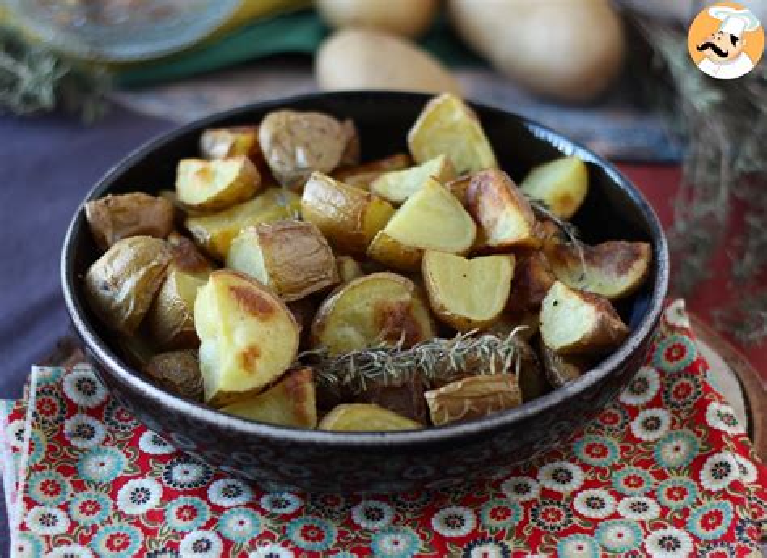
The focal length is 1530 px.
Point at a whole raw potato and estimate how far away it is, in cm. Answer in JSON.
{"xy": [379, 63], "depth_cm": 94.2}
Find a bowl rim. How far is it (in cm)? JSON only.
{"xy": [361, 440], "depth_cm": 55.5}
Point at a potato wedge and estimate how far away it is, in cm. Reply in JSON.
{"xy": [241, 337], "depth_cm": 58.2}
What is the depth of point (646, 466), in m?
0.635
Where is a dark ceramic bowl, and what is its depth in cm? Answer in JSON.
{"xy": [382, 447], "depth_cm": 55.7}
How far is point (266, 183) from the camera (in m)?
0.717
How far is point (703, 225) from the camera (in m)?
0.852
